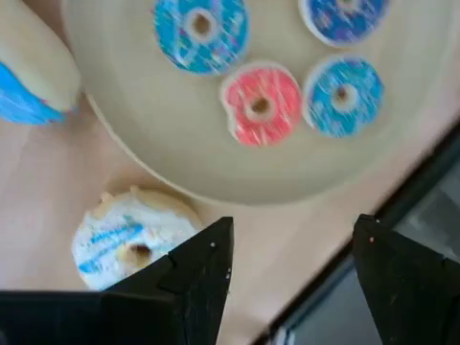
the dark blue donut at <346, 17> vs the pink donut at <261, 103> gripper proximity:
the pink donut
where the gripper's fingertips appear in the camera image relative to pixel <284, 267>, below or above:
above
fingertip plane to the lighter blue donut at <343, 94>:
8.8 centimeters
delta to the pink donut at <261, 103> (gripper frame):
left: 0.7 centimeters, up: 3.3 centimeters and forward: 8.5 centimeters
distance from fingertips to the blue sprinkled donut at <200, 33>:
10.5 centimeters
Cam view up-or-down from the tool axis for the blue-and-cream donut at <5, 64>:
up
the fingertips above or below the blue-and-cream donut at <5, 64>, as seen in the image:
below
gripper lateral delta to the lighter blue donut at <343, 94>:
right: 4.1 centimeters
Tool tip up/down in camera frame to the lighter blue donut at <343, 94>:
up
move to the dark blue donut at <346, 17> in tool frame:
right: 3.7 centimeters, up: 7.8 centimeters and forward: 8.2 centimeters
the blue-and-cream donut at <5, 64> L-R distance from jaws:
left: 9.6 centimeters
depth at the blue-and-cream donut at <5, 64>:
10.5 centimeters
